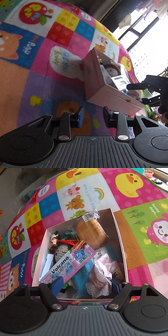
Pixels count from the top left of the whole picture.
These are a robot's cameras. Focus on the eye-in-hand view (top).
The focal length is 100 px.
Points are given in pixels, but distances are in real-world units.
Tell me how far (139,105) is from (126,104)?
0.058 meters

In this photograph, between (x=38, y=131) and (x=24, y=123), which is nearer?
(x=38, y=131)

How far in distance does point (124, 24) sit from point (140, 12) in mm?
1501

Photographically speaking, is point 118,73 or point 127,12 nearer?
point 118,73

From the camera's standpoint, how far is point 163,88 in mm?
184

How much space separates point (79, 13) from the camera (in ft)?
1.407

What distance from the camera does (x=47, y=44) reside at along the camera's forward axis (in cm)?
30.2

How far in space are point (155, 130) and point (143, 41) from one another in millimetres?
2886

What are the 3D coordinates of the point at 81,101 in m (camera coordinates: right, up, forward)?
(-0.006, -0.040, 0.230)

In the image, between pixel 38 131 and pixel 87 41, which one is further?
pixel 87 41

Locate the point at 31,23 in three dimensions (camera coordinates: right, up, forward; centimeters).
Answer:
(-20.5, 22.5, 28.9)

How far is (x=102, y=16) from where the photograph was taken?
2.379ft

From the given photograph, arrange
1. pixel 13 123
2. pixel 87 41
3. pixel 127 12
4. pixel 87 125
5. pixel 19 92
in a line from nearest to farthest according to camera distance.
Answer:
pixel 13 123, pixel 19 92, pixel 87 125, pixel 87 41, pixel 127 12

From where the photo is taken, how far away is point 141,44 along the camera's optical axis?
88.39 inches

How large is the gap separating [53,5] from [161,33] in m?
2.684

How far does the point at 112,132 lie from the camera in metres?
0.218

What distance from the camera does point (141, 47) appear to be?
2250 mm

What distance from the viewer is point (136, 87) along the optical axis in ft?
0.724

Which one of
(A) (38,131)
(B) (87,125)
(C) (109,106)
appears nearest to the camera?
(A) (38,131)

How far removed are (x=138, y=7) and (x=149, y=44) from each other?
39.86 inches

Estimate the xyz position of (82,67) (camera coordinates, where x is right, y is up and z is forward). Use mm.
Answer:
(-7, 54, 333)

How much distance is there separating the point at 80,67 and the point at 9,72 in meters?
0.224

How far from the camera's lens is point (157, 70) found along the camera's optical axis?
1.872m
